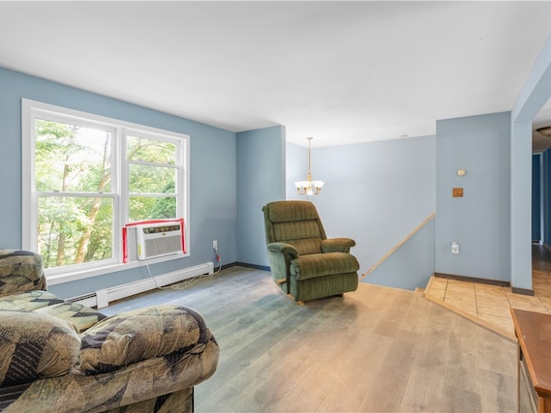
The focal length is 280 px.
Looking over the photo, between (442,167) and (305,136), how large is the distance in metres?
2.25

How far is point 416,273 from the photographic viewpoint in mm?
4398

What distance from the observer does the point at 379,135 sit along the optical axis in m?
4.95

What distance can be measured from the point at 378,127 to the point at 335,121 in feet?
2.65

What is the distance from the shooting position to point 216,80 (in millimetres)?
2642

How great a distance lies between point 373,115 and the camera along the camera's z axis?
373 cm

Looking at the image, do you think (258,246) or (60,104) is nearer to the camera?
(60,104)

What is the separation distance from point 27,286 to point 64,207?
110 centimetres

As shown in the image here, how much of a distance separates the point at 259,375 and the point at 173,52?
2.35 m

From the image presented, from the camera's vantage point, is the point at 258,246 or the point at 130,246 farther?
the point at 258,246

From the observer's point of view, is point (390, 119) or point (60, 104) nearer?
point (60, 104)

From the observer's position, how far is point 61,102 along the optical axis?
8.94 feet

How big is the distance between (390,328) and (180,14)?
9.08 feet

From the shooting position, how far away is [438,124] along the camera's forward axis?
3.85 m

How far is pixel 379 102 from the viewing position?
319cm

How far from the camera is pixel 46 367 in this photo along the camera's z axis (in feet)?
2.05

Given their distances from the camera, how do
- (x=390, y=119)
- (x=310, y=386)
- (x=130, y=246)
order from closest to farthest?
(x=310, y=386) → (x=130, y=246) → (x=390, y=119)

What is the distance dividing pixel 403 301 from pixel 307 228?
136 cm

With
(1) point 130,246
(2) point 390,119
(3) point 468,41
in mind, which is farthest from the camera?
(2) point 390,119

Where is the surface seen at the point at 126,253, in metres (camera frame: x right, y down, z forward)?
(-1.69, 0.54, 3.23)

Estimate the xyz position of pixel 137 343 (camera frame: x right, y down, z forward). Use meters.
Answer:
(-0.35, 0.35, 0.72)

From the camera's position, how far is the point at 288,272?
295 centimetres

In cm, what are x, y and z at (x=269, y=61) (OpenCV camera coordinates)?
(-4, -117, 226)
